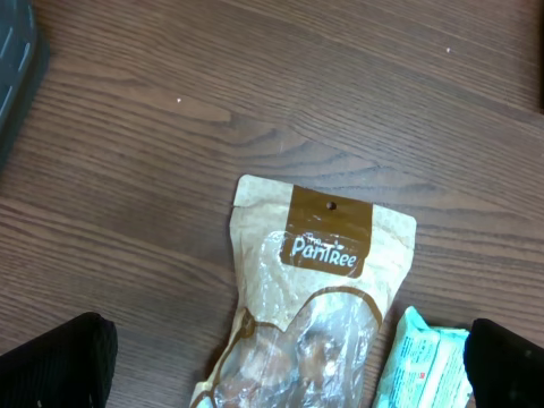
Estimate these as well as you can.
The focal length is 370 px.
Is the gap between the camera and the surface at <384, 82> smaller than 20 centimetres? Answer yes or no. No
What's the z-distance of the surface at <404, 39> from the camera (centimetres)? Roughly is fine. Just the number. 32
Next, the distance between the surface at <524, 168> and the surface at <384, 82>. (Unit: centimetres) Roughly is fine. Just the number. 15
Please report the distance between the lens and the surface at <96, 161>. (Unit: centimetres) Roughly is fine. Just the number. 30
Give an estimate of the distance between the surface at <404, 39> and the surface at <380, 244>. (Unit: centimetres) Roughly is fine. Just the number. 18
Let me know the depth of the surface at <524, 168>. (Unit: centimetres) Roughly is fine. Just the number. 32
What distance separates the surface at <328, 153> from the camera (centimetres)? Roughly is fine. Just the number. 31
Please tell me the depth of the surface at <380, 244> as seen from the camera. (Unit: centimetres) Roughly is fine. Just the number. 29
